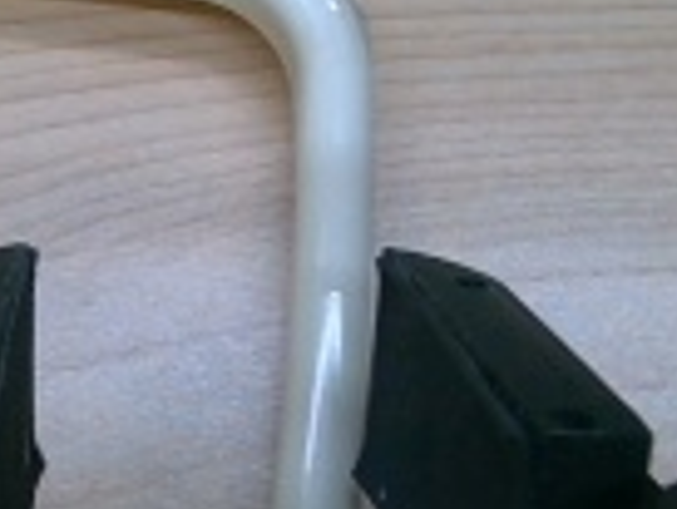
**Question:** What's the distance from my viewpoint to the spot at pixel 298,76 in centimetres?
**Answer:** Maybe 14.8 cm.

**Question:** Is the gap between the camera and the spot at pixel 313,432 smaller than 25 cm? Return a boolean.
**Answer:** true

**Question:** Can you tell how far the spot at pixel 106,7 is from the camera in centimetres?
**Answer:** Estimated at 15.9 cm.

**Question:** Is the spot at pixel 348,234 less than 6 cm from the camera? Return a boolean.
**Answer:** false

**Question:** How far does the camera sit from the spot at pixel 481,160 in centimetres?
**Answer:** Roughly 15.2 cm from the viewpoint.

